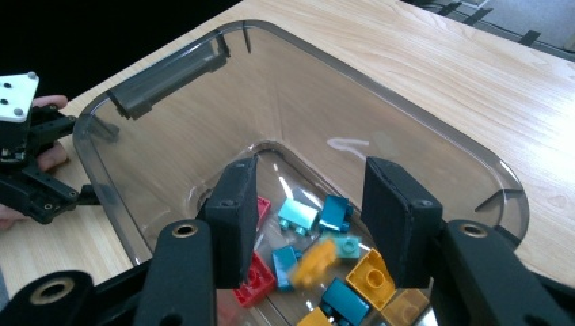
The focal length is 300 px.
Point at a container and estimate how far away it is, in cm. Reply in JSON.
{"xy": [248, 94], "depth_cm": 28.6}
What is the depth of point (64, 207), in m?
0.257
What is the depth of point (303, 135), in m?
0.292
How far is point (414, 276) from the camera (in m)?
0.074
